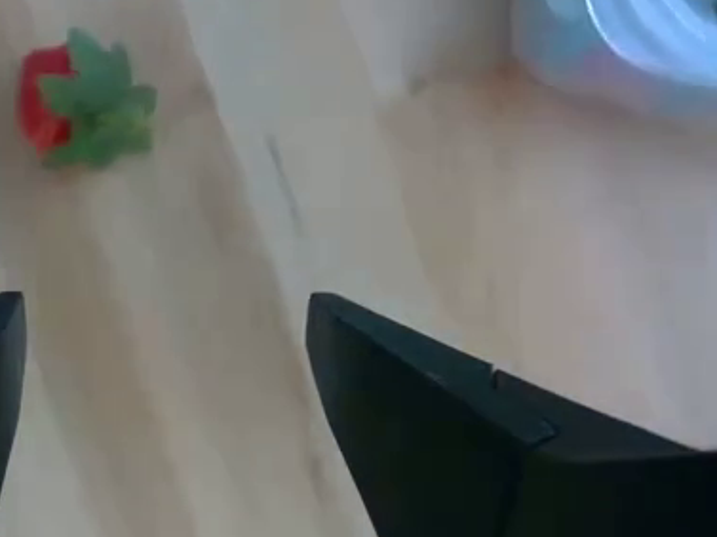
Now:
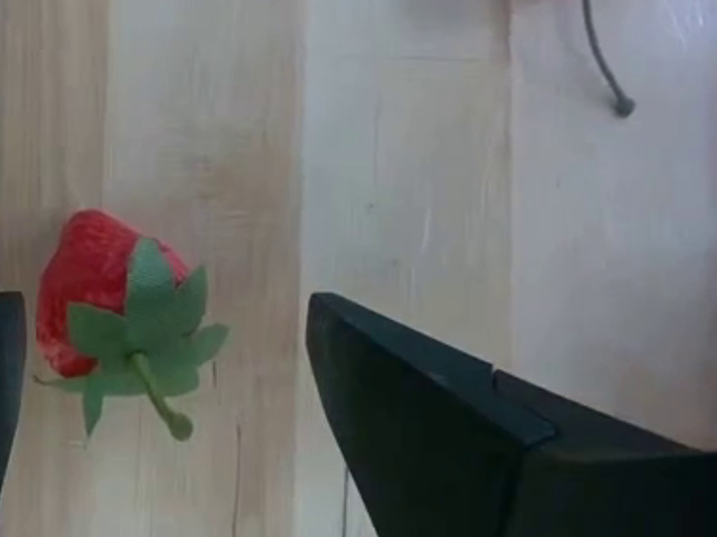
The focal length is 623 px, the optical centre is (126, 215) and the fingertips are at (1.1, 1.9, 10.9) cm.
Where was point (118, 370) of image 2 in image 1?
[88, 132]
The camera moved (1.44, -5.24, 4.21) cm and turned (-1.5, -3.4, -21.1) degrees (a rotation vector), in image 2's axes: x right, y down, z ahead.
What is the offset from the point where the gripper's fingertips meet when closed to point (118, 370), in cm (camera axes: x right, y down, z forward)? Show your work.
Match in image 1: (88, 132)
Lens distortion: small
Without the rotation = (88, 132) rotated by (1.5, 3.4, 21.1) degrees = (160, 114)
Parallax in y = 114 - 370 = -256 px
Pixels from centre = 114 - 215 = -101 px
Depth = (focal length * move down - pixels from centre * move ahead) / parallax = (623 * (-5.24) - (-101) * 4.21) / (-256) = (-3264.52 - (-425.21)) / (-256) = -2839.31 / (-256) = 11.1 cm
Right of the camera = (x - centre x) * depth / focal length = (118 - 126) * 11.1 / 623 = -0.1 cm
Down from the camera = (y - centre y) * depth / focal length = (370 - 215) * 11.1 / 623 = 2.8 cm
Offset = (right, down, depth) - fingertips = (-0.1, 2.8, 11.1) - (1.1, 1.9, 10.9) = (-1.2, 0.9, 0.2) cm
Between the fingers? yes
